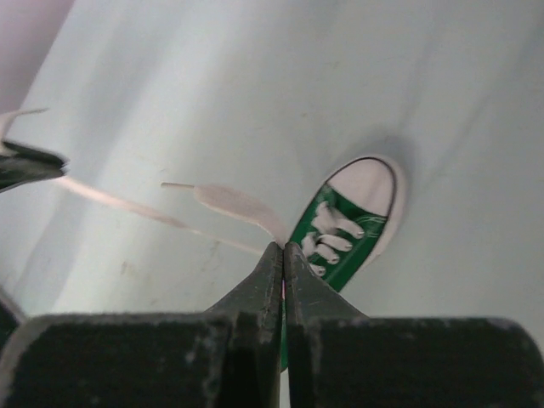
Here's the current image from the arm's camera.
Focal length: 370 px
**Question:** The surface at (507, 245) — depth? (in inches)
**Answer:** 13

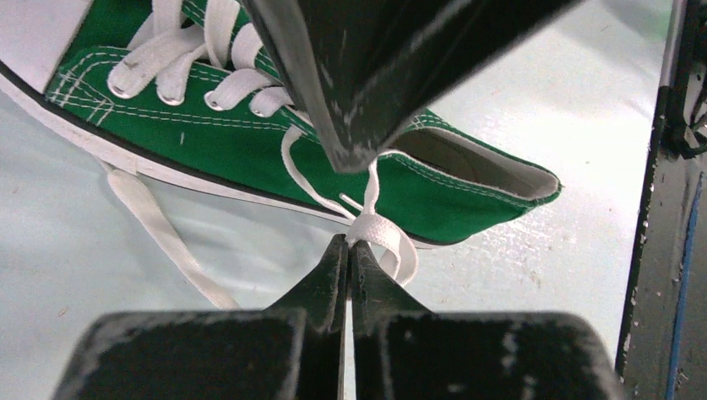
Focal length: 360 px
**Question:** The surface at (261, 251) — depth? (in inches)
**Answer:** 7

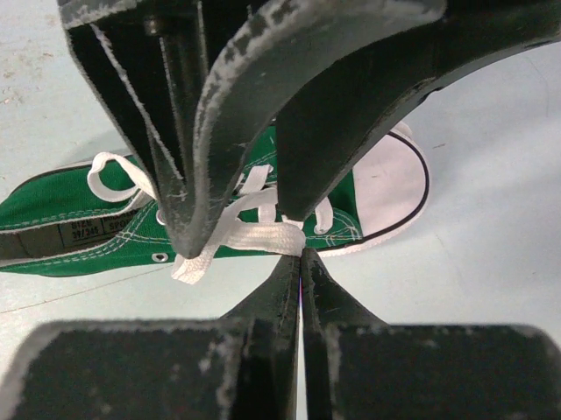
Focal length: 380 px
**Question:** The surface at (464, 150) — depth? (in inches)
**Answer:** 11

